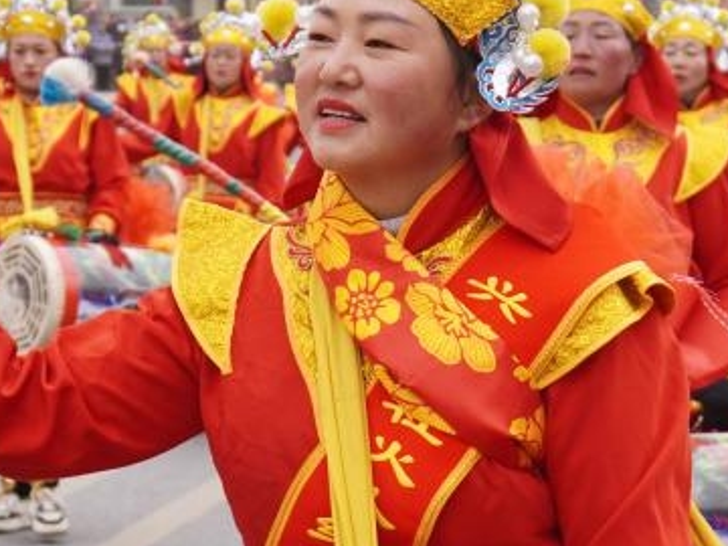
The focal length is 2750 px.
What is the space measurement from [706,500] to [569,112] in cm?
139

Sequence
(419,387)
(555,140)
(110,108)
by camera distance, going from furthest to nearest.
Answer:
(555,140), (110,108), (419,387)

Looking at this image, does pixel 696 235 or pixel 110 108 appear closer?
pixel 110 108

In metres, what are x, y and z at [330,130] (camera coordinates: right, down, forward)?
(-0.04, -0.17, 3.25)

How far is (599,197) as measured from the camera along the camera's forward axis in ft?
11.2

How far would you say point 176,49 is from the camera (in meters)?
22.0

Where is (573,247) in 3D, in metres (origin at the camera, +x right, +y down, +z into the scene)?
(0.25, -0.03, 3.28)

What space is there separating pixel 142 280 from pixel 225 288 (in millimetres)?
8020

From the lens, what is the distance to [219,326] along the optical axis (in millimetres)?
3370

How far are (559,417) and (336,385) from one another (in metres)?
0.26

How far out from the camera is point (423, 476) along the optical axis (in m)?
3.19

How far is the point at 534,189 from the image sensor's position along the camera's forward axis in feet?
10.9

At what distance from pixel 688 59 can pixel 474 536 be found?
6310 millimetres

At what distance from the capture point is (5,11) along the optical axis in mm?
12192

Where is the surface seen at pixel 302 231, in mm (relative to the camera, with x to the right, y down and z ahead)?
(-76, -51, 3387)

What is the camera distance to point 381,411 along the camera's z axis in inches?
127

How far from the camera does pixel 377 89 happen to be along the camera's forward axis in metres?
3.24

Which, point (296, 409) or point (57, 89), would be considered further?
point (57, 89)

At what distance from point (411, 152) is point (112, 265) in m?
8.10

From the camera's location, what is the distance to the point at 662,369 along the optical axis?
3.24 metres

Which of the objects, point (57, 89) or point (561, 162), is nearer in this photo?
point (561, 162)

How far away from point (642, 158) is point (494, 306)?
351 centimetres

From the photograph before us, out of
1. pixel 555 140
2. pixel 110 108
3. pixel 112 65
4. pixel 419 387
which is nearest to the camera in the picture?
pixel 419 387
